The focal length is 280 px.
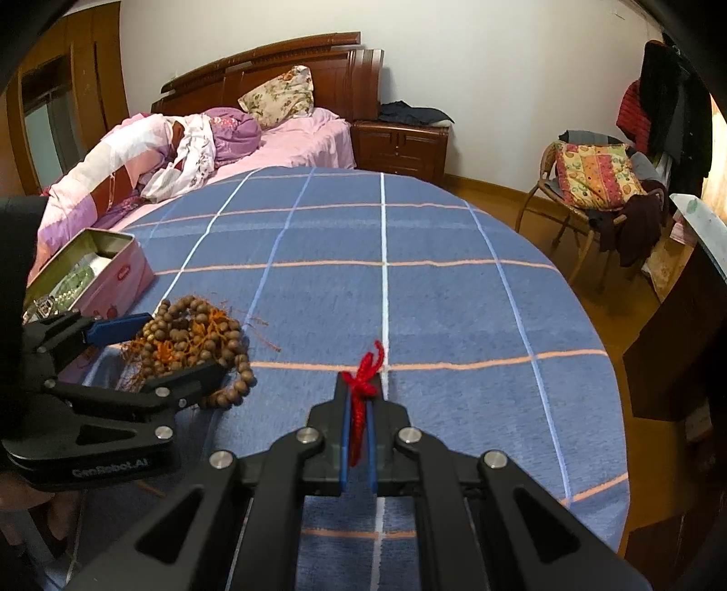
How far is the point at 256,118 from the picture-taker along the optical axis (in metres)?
1.203

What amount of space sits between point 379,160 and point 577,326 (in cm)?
149.4

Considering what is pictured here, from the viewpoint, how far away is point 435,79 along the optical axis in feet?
4.008

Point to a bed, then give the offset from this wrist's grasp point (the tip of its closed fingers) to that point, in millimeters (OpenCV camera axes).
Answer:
[227,149], offset (-496, -664, 745)

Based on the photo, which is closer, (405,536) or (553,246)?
(405,536)

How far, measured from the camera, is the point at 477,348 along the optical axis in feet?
0.504

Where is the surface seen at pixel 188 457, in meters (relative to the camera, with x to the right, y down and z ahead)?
(-0.089, 0.079, 0.115)

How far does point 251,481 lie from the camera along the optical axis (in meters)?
0.061

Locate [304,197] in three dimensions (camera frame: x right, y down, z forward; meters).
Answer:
(-0.055, -0.125, 0.286)

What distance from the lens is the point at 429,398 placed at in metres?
0.136

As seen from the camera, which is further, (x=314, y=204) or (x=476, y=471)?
(x=314, y=204)

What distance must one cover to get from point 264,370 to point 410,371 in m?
0.083

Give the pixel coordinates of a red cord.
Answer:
(363, 386)

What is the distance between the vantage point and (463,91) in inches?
48.25

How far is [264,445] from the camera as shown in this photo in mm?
123

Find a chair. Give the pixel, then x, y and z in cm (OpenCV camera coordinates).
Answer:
(547, 161), at (86.1, -66.5, 88.8)

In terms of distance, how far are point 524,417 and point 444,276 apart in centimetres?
11.4

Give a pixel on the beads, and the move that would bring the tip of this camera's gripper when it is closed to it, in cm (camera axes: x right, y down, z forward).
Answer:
(195, 340), offset (-9.5, -1.9, 1.6)

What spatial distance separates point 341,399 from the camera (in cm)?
9.7

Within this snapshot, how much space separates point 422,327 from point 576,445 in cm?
12.0

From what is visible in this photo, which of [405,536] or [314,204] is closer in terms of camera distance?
[405,536]
